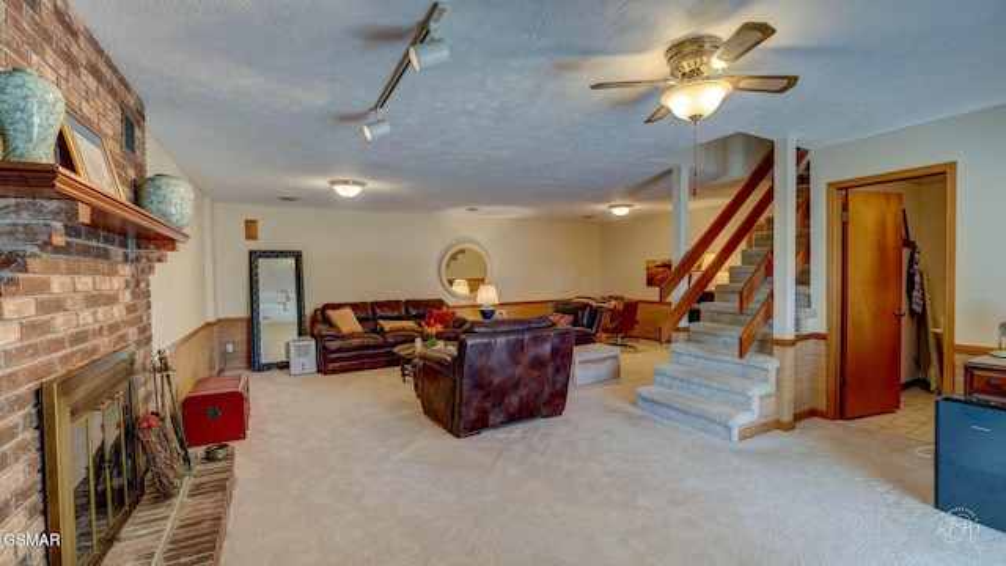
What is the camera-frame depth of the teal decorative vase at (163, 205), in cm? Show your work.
Opposite edges: (176, 175), (176, 228)
Actual size parallel to the image plane: about 25.8 cm
Size in pixels = 228 - 175 = 53 px
Focal length: about 470 px
Depth = focal length * actual size / size in pixels = 470 * 25.8 / 53 = 228.8 cm
